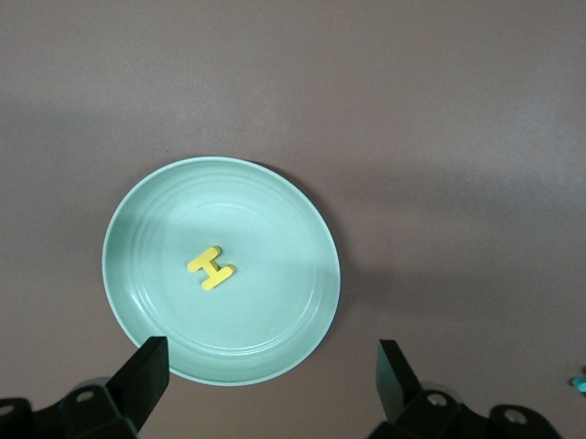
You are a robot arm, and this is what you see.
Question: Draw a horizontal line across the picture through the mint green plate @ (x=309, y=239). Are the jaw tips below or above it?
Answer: Below

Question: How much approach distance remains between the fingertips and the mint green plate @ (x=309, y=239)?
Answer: 0.14 m

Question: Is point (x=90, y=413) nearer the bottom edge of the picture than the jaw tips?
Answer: Yes

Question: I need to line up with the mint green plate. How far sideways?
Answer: Right: 0.02 m

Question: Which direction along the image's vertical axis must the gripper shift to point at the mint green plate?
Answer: Up

